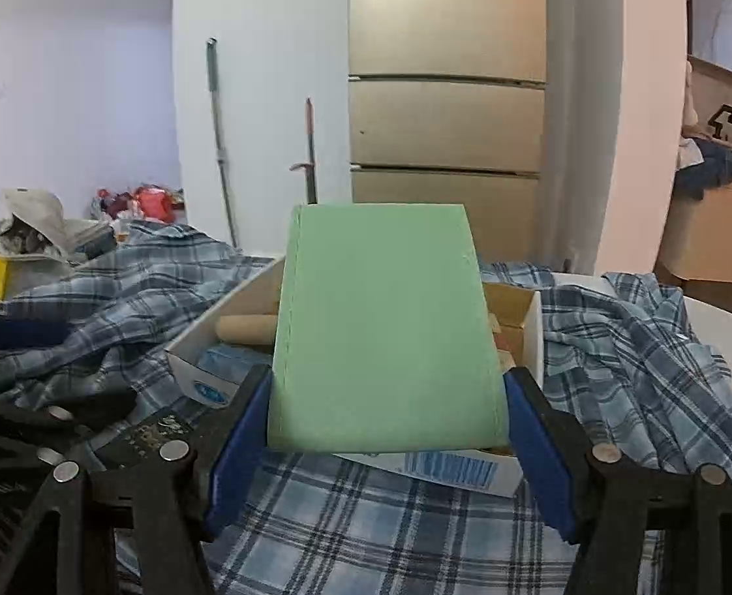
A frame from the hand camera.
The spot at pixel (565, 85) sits 1241 mm from the camera.
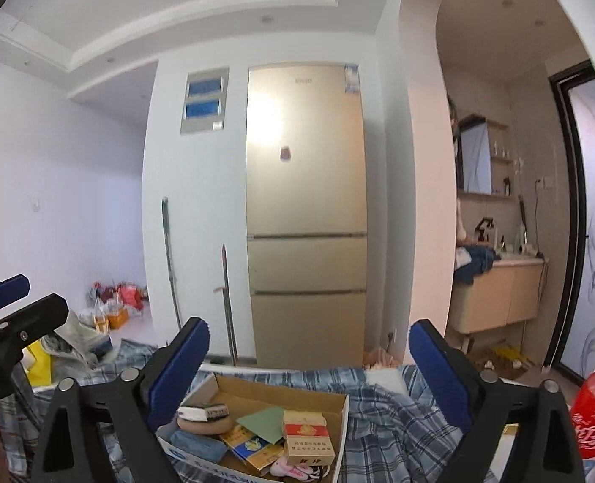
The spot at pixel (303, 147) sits 1049 mm from the camera.
